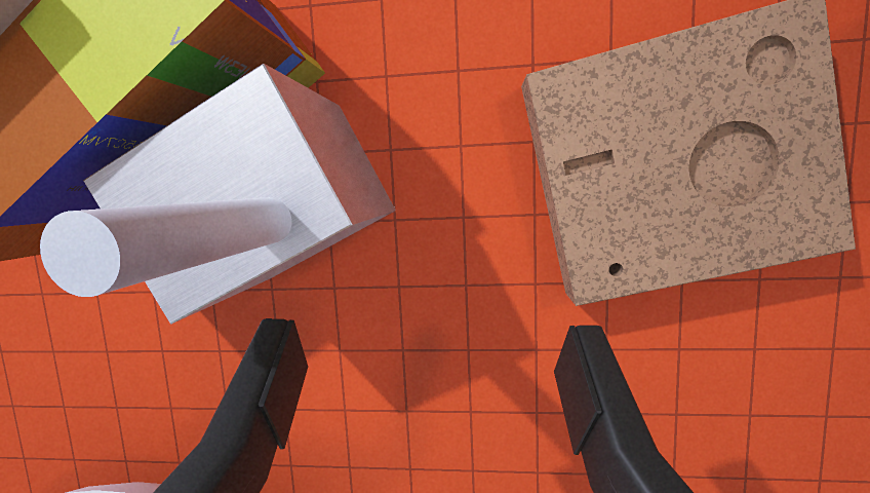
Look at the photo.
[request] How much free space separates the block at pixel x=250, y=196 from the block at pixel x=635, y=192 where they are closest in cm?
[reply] 6.9
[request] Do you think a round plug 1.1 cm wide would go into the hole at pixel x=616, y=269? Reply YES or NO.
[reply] NO
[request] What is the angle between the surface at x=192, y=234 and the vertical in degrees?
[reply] 0
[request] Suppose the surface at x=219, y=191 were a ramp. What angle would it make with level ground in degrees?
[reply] 0
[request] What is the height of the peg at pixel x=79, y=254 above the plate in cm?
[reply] 6.3
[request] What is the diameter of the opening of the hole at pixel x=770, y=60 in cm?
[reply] 1.7
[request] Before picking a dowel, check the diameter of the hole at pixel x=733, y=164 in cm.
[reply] 3.2
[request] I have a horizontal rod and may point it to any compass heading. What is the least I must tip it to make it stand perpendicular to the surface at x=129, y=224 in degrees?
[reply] 0
